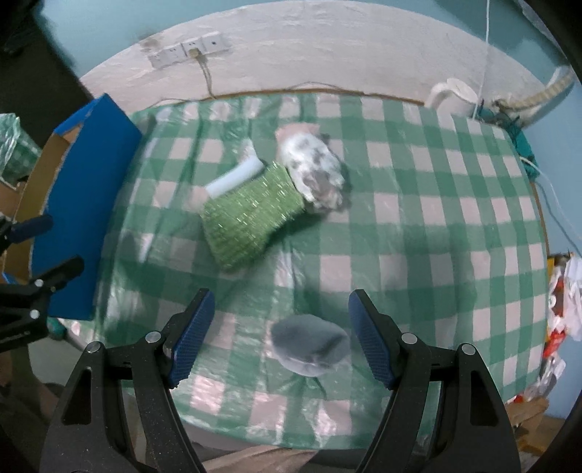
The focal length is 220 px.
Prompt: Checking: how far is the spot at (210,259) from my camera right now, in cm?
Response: 22.2 cm

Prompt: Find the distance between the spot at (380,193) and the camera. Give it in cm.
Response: 22.7 cm

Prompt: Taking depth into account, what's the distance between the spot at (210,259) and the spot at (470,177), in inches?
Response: 13.3 in

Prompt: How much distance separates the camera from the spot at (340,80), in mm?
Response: 664 mm

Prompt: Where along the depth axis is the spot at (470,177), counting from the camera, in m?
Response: 0.211 m

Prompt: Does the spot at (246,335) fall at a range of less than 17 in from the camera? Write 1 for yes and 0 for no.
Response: 1

